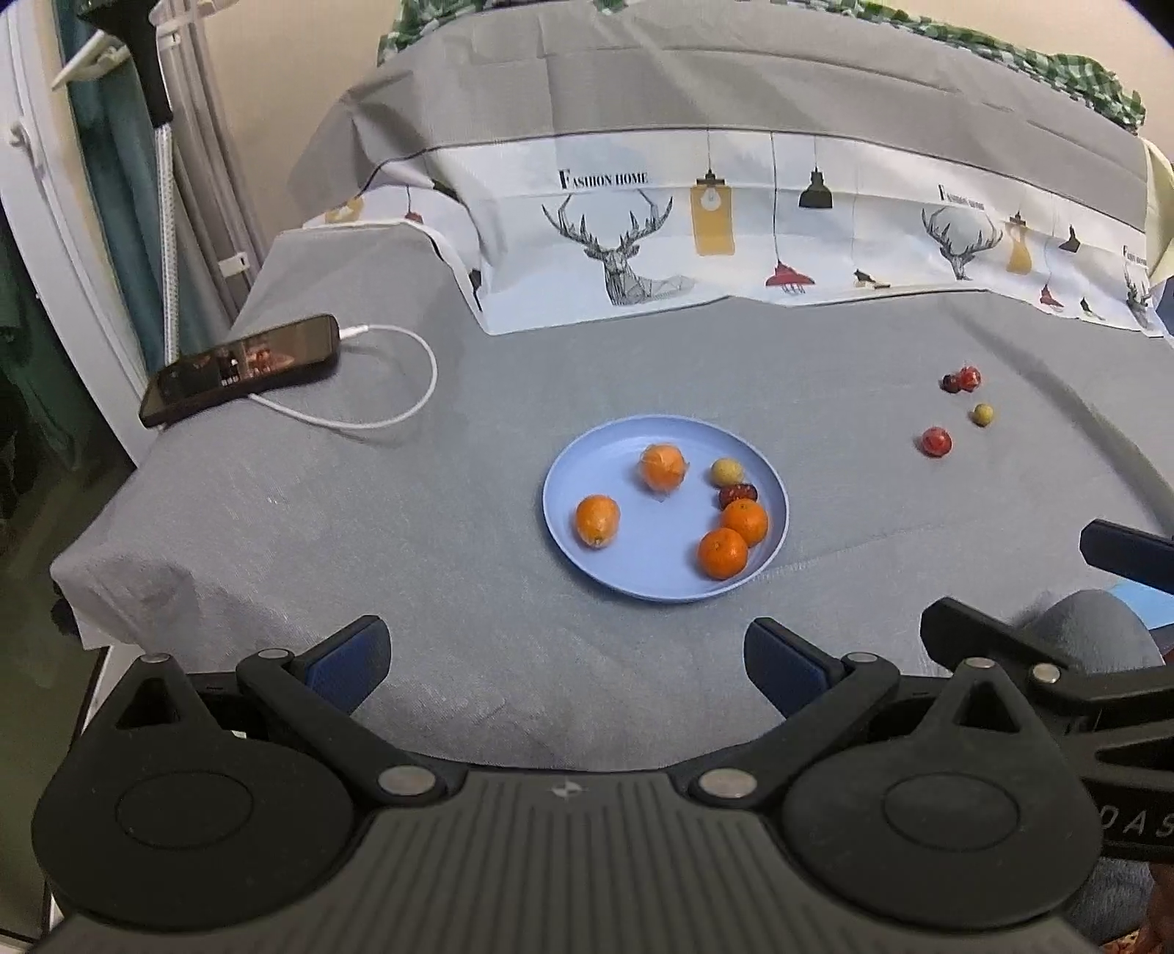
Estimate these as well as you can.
Q: More than 4 in wide: is that true of the plastic-wrapped mandarin?
A: No
Q: How far from the small yellow-green fruit seen at x=727, y=472 is the plastic-wrapped mandarin seen at x=663, y=465?
A: roughly 2.3 in
Q: If I'm looking through this camera, how far away is the red wrapped fruit seen at x=935, y=441?
A: Roughly 17.9 in.
